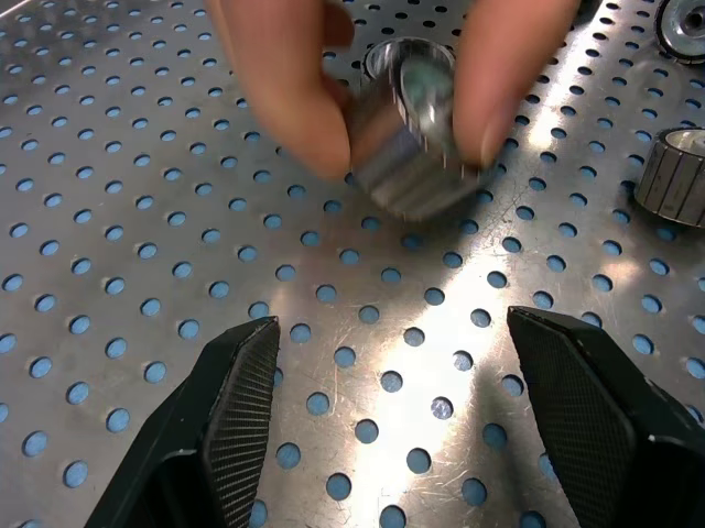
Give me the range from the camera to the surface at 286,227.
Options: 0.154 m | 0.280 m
0.154 m

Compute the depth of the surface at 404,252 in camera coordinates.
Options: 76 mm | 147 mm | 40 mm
147 mm

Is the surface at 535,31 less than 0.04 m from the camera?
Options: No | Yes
No

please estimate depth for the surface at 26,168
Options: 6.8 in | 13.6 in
6.8 in

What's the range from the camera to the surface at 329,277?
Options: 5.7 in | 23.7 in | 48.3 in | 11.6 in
5.7 in

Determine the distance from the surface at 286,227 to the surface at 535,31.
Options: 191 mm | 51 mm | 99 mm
99 mm

